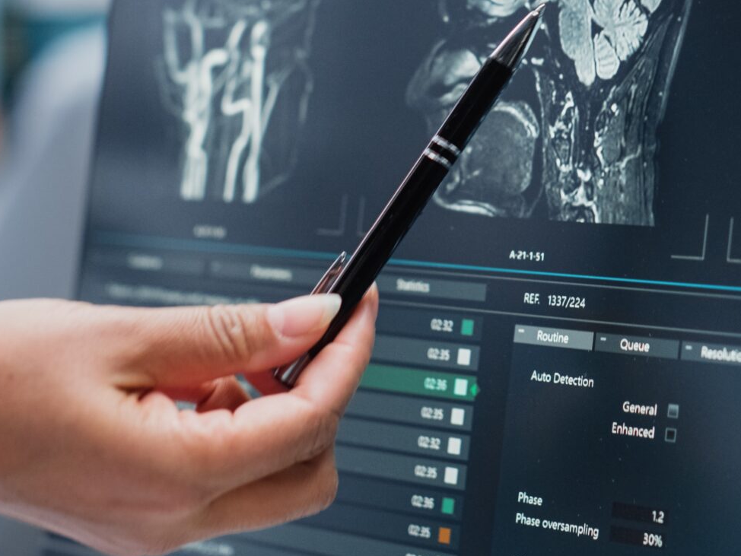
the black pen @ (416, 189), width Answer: 1.0 cm
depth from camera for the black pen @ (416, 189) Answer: 56.9 cm
